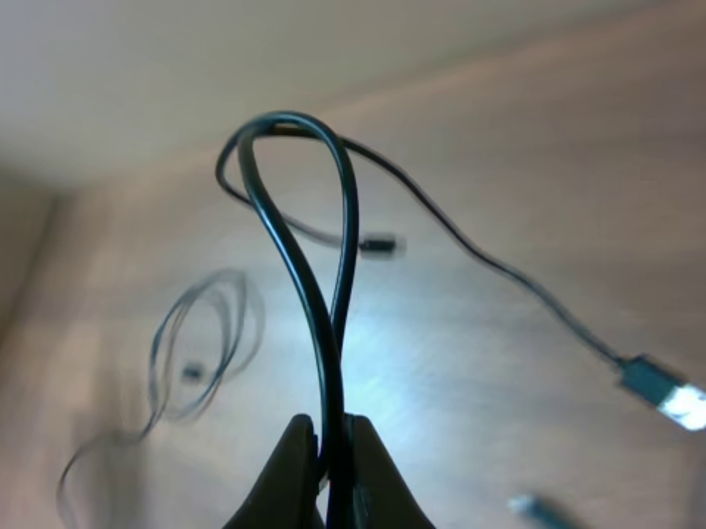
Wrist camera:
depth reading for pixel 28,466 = 66 cm
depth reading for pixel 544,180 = 33 cm
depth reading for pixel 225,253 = 53 cm
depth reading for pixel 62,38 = 49 cm
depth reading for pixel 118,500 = 50 cm
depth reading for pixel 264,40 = 44 cm
